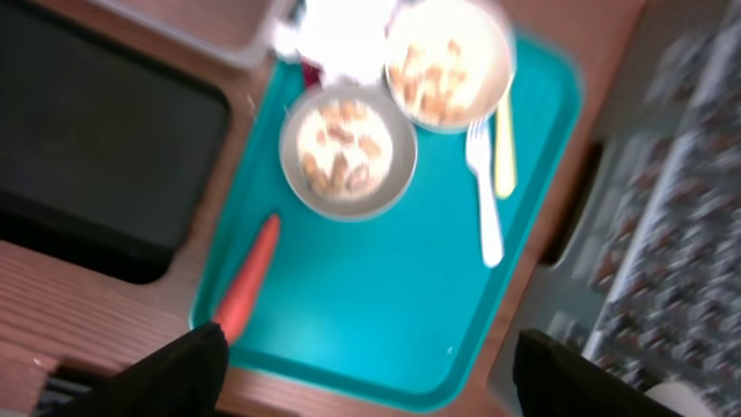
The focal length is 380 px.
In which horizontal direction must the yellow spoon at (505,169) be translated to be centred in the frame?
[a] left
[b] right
[a]

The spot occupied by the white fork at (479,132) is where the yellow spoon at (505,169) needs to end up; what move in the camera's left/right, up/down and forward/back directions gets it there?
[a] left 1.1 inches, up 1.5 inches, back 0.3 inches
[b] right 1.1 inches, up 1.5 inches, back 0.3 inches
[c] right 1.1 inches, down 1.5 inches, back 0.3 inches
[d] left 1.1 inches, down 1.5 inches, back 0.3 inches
[a]

